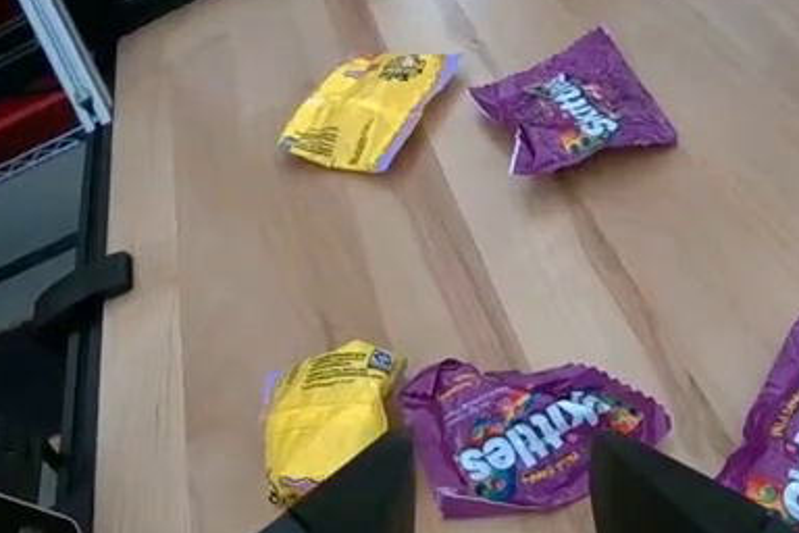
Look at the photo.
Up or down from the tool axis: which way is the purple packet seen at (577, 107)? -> up
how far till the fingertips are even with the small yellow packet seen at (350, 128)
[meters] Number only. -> 0.25
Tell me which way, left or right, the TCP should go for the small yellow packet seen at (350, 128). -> left
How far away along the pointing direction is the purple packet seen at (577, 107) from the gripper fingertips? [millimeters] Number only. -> 218
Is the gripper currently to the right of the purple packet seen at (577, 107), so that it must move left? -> No
